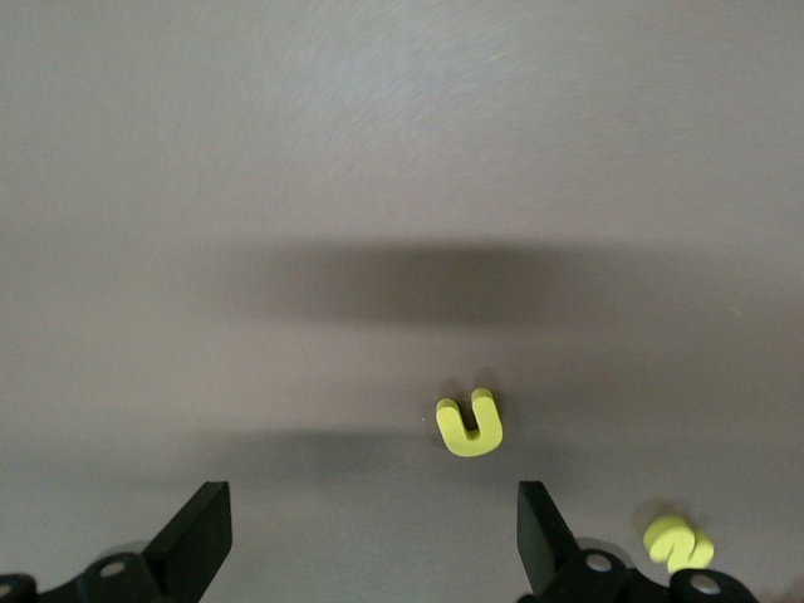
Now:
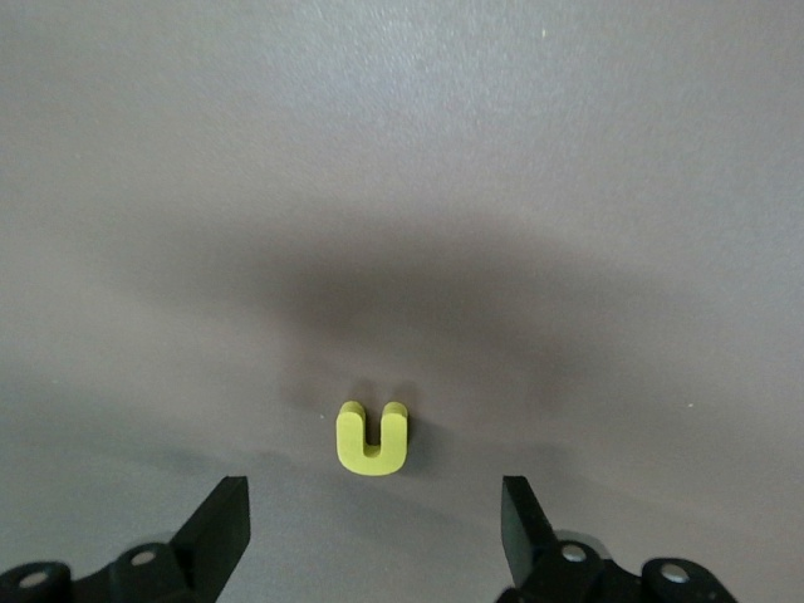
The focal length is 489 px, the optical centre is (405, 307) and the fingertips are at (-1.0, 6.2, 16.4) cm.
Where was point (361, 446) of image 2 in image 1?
[463, 433]
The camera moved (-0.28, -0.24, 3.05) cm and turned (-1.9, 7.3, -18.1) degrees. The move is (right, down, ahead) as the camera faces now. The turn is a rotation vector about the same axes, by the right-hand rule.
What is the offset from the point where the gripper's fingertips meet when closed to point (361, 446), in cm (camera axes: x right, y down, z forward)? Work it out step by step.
Match in image 1: (463, 433)
Lens distortion: small
Without the rotation = (463, 433) rotated by (1.9, -7.3, 18.1) degrees = (362, 418)
Shift in y = 418 − 446 = -28 px
Pixels from centre = 418 − 307 = 111 px
Depth = (focal length × move down − pixels from centre × move ahead) / shift = (489 × (-0.24) − 111 × 3.05) / (-28) = (-117.36 − 338.55) / (-28) = -455.91 / (-28) = 16.3 cm
Right of the camera = (x − centre x) × depth / focal length = (361 − 405) × 16.3 / 489 = -1.5 cm
Down from the camera = (y − centre y) × depth / focal length = (446 − 307) × 16.3 / 489 = 4.6 cm
Offset = (right, down, depth) − fingertips = (-1.5, 4.6, 16.3) − (-1.0, 6.2, 16.4) = (-0.5, -1.6, -0.1) cm
Between the fingers? maybe
